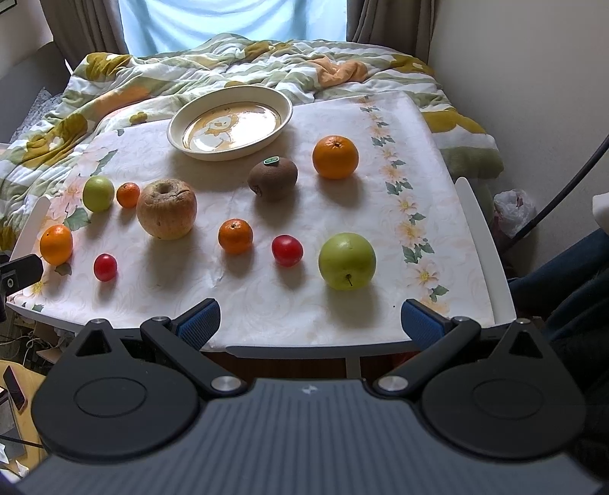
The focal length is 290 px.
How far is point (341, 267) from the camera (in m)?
0.243
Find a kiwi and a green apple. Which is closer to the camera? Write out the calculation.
Kiwi: at (272, 179), depth ~ 30.7 cm
Green apple: at (347, 261), depth ~ 24.2 cm
Depths: 24.2 < 30.7
Closer: green apple
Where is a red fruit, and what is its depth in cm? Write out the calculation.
Location: (287, 250)
Opposite edges: (282, 235), (292, 266)
Size in pixels = sqrt((292 - 282)**2 + (266 - 235)**2) = 33 px
Actual size ~ 3.2 cm
Depth = focal length * actual size / size in pixels = 290 * 3.2 / 33 = 28.1 cm
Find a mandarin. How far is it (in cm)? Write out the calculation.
Location: (235, 236)
Opposite edges: (235, 218), (235, 255)
Size in pixels = 255 - 218 = 37 px
Actual size ~ 3.7 cm
Depth = focal length * actual size / size in pixels = 290 * 3.7 / 37 = 29.0 cm
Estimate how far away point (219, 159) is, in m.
0.355
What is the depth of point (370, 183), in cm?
35.1
